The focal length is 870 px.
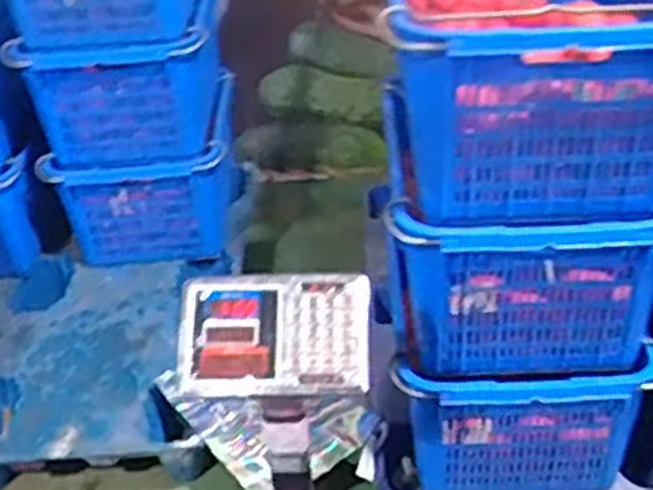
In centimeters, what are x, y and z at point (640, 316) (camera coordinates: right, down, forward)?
(48.1, 11.0, 132.6)

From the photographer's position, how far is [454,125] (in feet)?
3.888

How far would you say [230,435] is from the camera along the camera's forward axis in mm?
1776

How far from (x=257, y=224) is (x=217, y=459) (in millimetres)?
992

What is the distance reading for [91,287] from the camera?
7.762ft

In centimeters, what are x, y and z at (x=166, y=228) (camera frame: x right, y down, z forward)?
(-43.2, -4.4, 236.5)

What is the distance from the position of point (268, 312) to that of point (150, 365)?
97.9 centimetres

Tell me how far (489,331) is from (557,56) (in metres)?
0.461

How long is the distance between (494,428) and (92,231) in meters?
1.298

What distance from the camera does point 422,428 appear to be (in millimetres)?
1511

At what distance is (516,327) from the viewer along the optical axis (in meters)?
1.374

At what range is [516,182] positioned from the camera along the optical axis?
1210mm

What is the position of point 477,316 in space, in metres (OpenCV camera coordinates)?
(0.234, 0.112, 1.351)

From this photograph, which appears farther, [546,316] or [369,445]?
[369,445]

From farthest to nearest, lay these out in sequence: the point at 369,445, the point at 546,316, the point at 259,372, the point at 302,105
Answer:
the point at 302,105 → the point at 369,445 → the point at 546,316 → the point at 259,372

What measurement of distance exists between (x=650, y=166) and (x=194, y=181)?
1330 mm

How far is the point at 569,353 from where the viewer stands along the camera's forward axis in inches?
55.48

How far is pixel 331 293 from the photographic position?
1.169m

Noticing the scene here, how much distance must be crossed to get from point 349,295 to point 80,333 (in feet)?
4.094

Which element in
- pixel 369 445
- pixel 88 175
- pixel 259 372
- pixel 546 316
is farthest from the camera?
pixel 88 175

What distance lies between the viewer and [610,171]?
1181 millimetres

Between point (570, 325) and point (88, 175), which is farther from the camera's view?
point (88, 175)

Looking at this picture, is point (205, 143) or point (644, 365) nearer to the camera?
point (644, 365)
